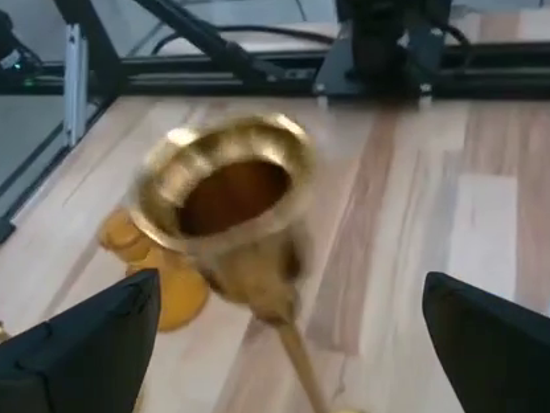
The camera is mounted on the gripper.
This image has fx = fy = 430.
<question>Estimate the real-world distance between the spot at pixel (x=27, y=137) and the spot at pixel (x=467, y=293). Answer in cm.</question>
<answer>~230.3 cm</answer>
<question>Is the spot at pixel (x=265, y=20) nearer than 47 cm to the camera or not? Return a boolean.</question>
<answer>false</answer>
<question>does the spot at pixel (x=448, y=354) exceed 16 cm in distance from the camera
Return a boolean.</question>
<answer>false</answer>
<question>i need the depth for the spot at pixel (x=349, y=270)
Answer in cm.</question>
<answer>~33.6 cm</answer>
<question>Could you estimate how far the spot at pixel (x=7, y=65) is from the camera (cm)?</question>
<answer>~65.3 cm</answer>
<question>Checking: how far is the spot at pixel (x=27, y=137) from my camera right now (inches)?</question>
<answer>~78.8 in</answer>
